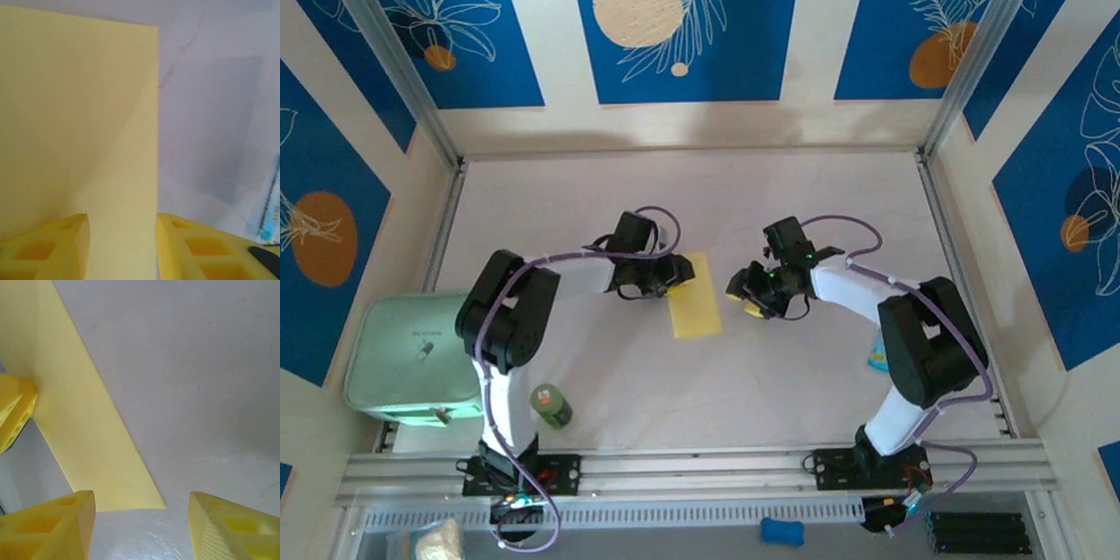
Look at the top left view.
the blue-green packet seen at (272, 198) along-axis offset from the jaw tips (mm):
234
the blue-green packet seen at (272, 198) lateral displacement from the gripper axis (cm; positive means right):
26
